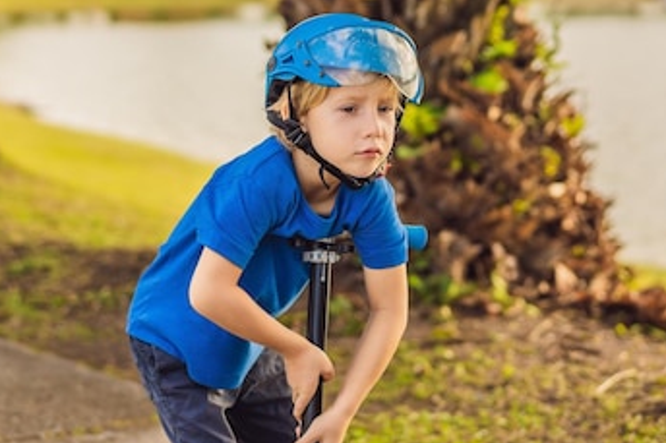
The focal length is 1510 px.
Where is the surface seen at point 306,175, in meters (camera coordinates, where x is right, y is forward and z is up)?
(-0.05, 2.91, 0.09)

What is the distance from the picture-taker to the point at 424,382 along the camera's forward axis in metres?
5.40

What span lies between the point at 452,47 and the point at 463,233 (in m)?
0.80

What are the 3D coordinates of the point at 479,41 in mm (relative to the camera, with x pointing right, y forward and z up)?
(636, 6542, 784)

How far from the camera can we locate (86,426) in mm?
4776

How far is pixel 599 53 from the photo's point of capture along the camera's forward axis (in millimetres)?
35203

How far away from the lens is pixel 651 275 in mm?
9825

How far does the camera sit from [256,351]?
307 centimetres

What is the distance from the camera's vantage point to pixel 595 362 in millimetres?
5631

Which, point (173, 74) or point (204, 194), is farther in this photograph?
point (173, 74)

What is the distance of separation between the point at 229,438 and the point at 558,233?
375 centimetres

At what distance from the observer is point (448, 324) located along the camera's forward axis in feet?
19.7

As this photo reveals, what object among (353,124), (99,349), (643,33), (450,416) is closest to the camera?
(353,124)

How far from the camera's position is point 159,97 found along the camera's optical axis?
23.4 m

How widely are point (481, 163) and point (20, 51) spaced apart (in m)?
29.7

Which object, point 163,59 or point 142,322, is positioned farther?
point 163,59

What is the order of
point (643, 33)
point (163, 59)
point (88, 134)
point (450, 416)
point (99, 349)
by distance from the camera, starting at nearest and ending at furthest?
point (450, 416) < point (99, 349) < point (88, 134) < point (163, 59) < point (643, 33)

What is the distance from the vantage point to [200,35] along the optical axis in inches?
1792

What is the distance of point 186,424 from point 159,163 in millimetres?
12155

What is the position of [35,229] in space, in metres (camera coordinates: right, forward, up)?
(-1.69, 8.53, -0.04)

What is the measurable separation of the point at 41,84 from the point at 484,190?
20.1 m

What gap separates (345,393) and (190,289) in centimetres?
35

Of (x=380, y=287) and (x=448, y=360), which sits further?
(x=448, y=360)
